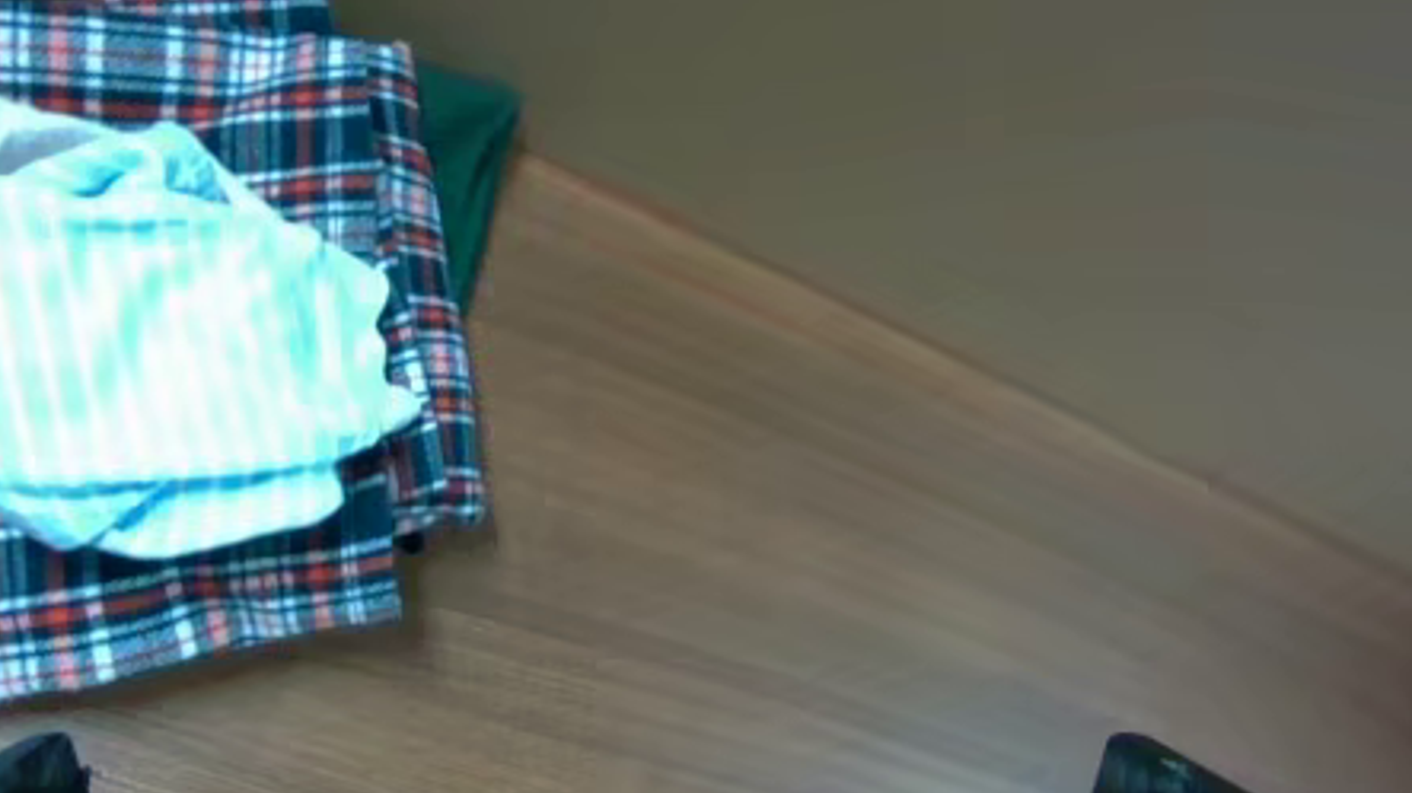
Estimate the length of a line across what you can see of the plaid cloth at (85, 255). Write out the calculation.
Actual size ~ 23.5 cm
Edges: (44, 5), (155, 668)
Apparent size = sqrt((155 - 44)**2 + (668 - 5)**2) = 672 px
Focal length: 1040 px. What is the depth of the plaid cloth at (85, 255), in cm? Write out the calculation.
Distance = focal length * actual size / apparent size = 1040 * 23.5 / 672 = 36.4 cm
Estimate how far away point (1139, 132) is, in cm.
43.1
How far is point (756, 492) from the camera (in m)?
0.523
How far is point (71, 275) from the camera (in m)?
0.310
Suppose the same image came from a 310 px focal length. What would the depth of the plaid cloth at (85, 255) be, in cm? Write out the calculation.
Distance = focal length * actual size / apparent size = 310 * 23.5 / 672 = 10.8 cm
